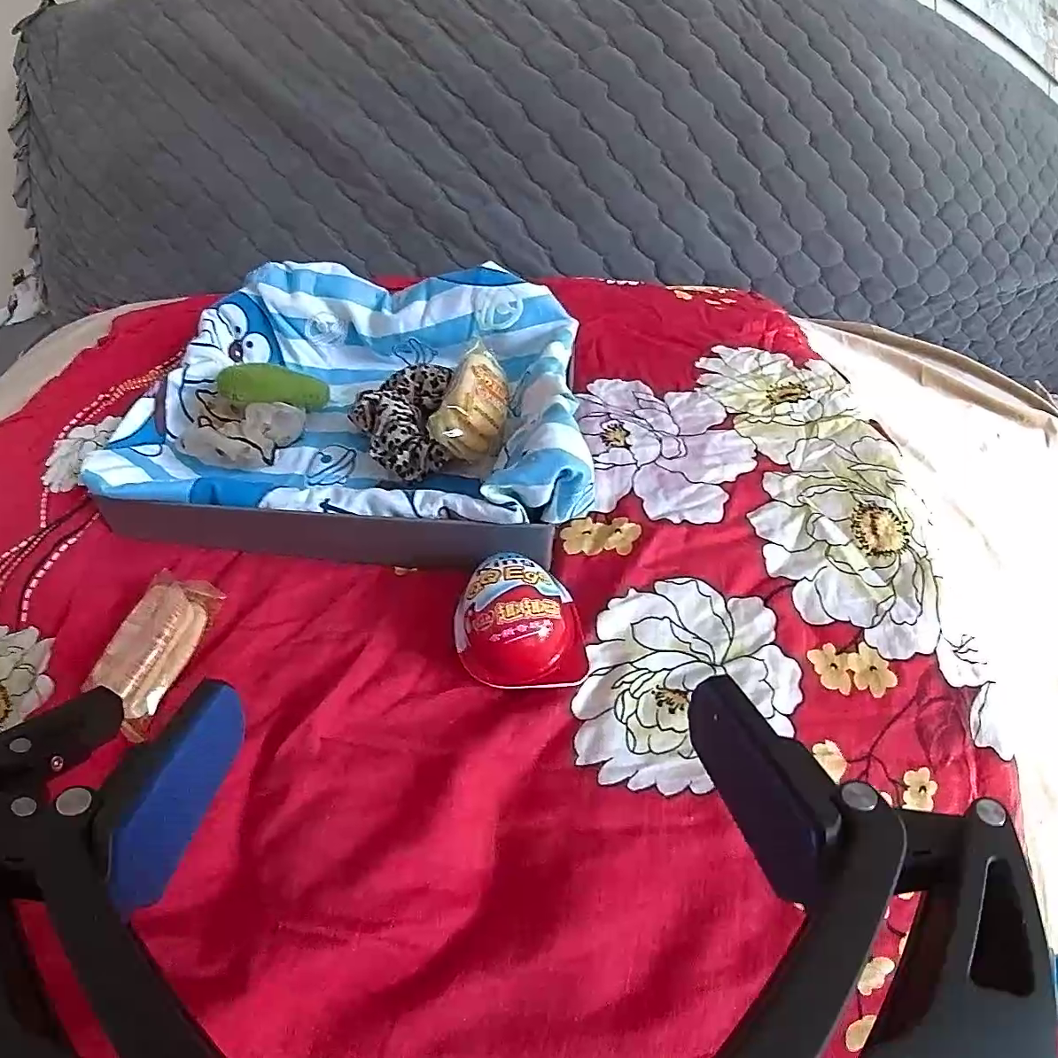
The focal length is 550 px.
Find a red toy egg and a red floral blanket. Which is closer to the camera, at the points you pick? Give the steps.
Red toy egg: pixel (517, 619), depth ≈ 21.3 cm
Red floral blanket: pixel (423, 864), depth ≈ 17.5 cm
Depths: 17.5 < 21.3
Answer: red floral blanket
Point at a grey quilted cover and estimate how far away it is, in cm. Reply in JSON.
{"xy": [605, 91], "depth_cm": 46.6}
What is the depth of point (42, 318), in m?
0.766
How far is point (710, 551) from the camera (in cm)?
26.3
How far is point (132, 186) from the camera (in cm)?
54.9
